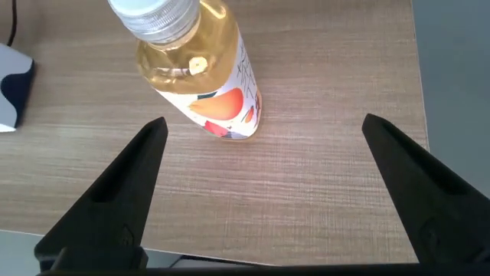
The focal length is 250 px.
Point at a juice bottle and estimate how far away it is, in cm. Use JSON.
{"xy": [194, 67], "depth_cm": 14.2}
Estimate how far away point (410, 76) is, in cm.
25.6
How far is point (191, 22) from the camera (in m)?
0.127
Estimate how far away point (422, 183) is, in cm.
8.1
